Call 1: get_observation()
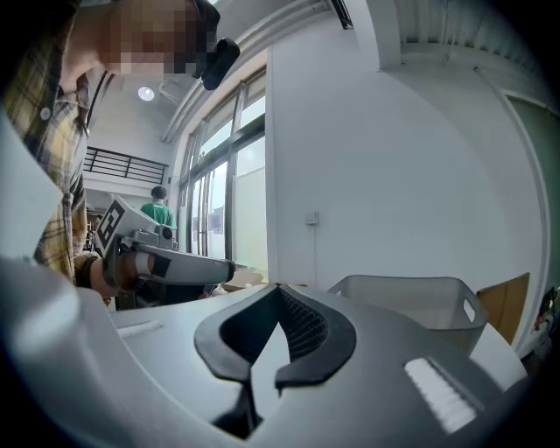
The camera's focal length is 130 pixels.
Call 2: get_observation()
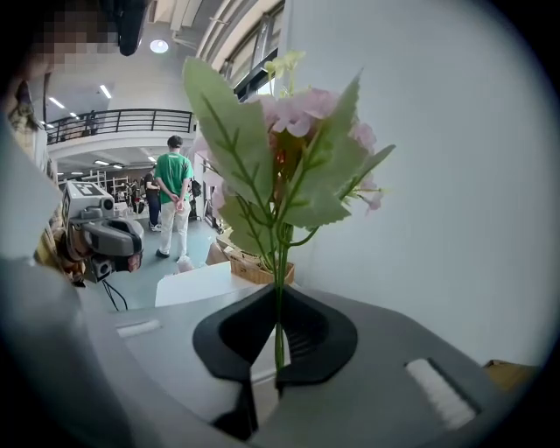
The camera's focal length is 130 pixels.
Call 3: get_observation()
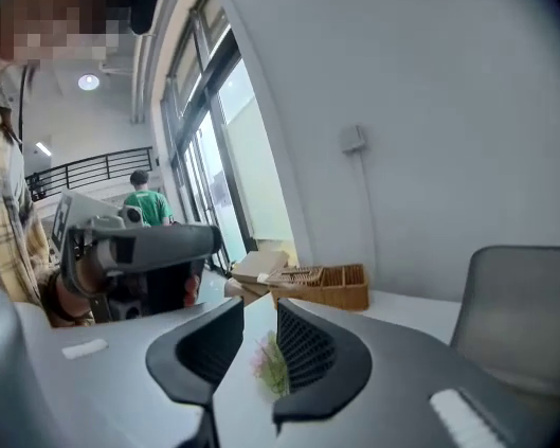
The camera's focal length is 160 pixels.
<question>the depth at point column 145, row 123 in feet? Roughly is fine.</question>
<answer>around 12 ft</answer>
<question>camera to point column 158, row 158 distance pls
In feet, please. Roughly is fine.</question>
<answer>around 10 ft</answer>
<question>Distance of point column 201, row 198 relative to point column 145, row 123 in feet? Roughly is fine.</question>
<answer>around 14 ft</answer>
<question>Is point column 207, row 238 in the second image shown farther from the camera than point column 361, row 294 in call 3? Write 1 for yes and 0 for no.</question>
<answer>1</answer>
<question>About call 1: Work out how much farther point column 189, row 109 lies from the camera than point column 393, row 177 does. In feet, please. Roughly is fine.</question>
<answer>around 8 ft</answer>
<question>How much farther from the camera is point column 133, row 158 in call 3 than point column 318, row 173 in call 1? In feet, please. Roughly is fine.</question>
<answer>8 ft</answer>
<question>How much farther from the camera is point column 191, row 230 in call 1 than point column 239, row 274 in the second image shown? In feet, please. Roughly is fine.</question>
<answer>7 ft</answer>
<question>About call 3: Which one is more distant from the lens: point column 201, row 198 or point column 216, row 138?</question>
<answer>point column 201, row 198</answer>
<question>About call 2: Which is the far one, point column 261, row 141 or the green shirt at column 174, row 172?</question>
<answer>the green shirt at column 174, row 172</answer>
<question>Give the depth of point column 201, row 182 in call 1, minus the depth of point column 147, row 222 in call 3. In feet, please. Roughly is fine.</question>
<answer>4 ft</answer>
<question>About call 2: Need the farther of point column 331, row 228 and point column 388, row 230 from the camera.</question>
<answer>point column 331, row 228</answer>
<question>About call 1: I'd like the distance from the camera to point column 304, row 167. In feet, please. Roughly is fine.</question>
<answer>around 3 ft</answer>
